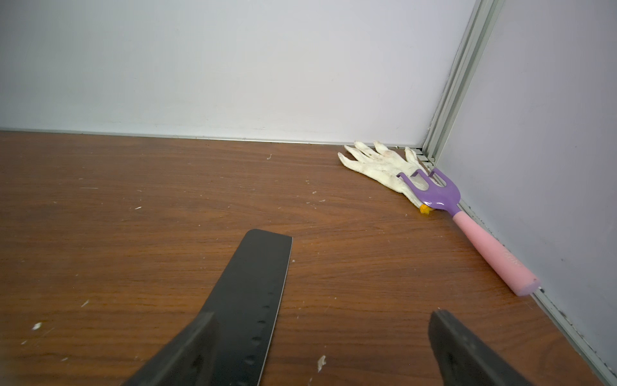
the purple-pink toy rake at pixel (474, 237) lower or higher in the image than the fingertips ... Higher.
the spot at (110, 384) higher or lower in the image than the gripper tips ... Lower.
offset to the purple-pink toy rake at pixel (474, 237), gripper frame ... Right: 20 centimeters; down: 8 centimeters; forward: 16 centimeters.
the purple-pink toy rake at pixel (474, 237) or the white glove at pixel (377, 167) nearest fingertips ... The purple-pink toy rake.
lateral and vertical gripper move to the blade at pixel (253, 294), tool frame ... Left: 6 centimeters; down: 8 centimeters.
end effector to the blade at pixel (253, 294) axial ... 8 centimeters.
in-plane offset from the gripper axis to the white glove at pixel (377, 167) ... Right: 11 centimeters; down: 5 centimeters.
